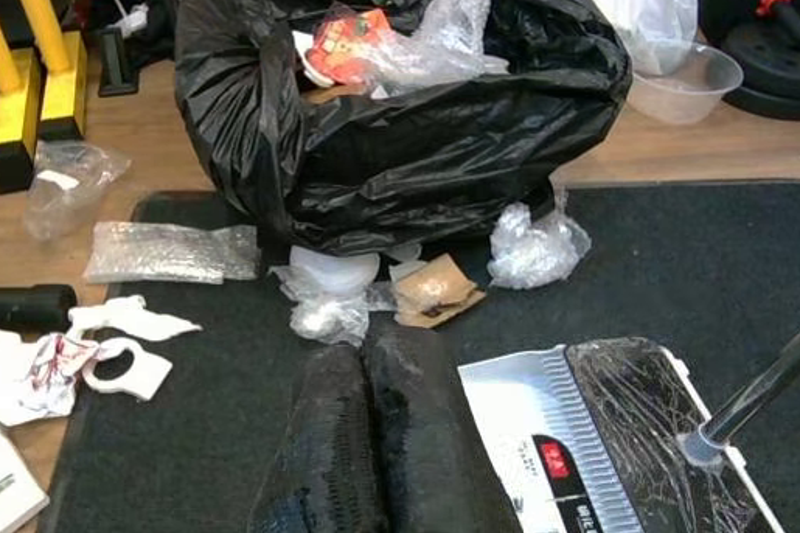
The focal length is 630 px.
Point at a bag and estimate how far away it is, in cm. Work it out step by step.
Position in the image: (347, 174)
Edges: (176, 74), (626, 61)
Size in pixels = sqrt((626 - 176)^2 + (74 - 61)^2) = 450 px
Real size ≈ 49.6 cm
Depth = focal length * real size / size in pixels = 630 * 49.6 / 450 = 69.4 cm
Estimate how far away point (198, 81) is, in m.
0.649
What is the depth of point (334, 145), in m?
0.677
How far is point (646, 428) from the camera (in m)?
0.554
